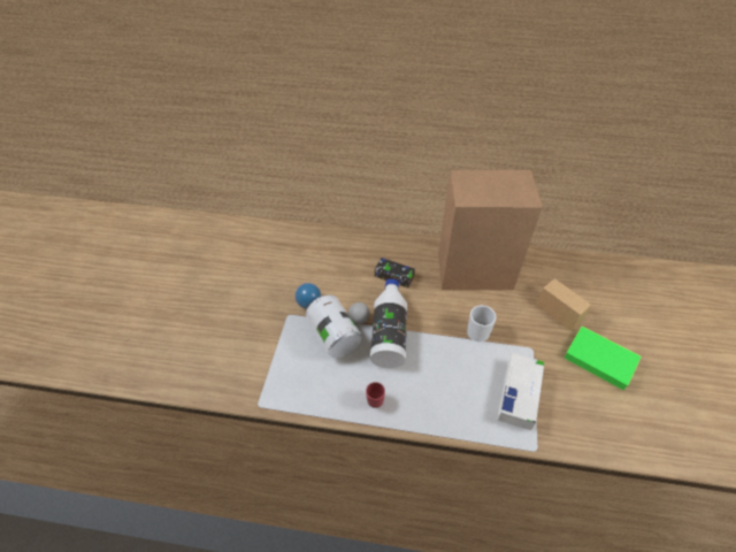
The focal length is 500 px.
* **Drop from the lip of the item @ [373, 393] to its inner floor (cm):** 3.5 centimeters
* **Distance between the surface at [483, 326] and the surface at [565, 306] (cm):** 18.4 centimeters
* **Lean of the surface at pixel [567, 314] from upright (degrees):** 1 deg
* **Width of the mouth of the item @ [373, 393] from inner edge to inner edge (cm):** 3.4 centimeters
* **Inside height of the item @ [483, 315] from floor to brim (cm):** 5.3 centimeters
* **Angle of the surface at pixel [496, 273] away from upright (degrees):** 0 deg
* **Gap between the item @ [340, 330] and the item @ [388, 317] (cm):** 2.0 centimeters
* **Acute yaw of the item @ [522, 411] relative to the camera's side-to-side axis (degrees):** 71 deg
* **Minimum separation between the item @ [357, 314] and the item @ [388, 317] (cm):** 1.0 centimeters
